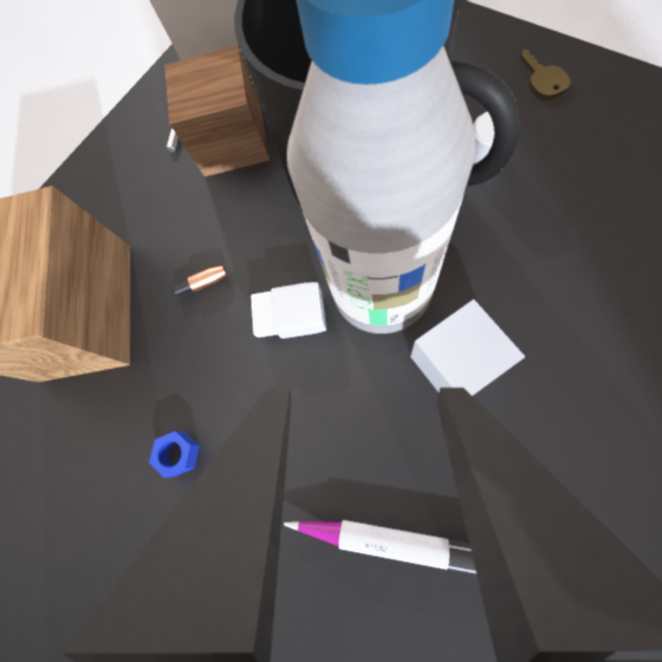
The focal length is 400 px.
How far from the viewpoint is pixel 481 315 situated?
17.2cm

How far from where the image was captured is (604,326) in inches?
7.65

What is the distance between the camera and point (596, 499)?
6.88 inches

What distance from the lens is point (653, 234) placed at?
0.204 m

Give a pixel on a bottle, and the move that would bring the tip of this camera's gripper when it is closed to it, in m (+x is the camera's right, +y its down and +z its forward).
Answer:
[380,153], offset (0.001, -0.061, -0.032)

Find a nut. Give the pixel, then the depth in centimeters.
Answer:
(163,452), 20.1 centimeters

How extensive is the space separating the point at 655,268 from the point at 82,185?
342mm

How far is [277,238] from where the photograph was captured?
0.763 ft

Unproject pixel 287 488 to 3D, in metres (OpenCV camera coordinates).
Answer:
(-0.021, 0.077, 0.193)

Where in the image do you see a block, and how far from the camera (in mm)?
(60,290), 180 mm

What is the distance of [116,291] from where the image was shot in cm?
22.1

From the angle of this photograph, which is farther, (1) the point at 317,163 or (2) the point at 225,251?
(2) the point at 225,251

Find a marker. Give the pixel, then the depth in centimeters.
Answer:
(393, 544), 17.0 centimeters

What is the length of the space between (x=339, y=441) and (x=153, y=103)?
10.28 inches

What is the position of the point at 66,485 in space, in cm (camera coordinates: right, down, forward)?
(-13.9, 8.1, 20.8)

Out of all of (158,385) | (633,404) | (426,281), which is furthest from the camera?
(158,385)

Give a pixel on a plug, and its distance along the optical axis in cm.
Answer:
[289,311], 20.2 cm

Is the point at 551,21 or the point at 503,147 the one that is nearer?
the point at 503,147

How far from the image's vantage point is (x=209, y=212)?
244mm

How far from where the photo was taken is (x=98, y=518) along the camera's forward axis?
201 millimetres

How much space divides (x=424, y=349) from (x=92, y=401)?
0.182 meters

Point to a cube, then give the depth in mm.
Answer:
(465,350), 168 mm

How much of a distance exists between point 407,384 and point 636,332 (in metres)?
0.113
